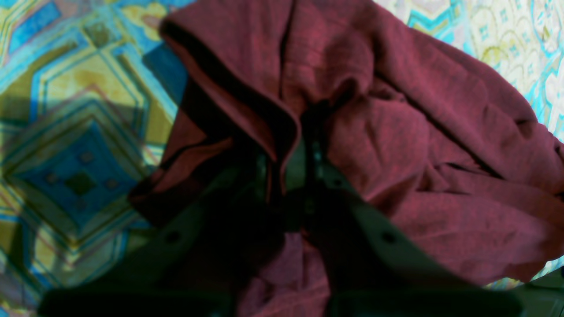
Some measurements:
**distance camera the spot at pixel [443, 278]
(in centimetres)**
5.3 cm

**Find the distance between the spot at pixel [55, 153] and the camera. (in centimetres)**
8.0 cm

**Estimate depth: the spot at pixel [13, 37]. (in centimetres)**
6.9 cm

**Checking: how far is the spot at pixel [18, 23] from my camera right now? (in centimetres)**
6.9 cm

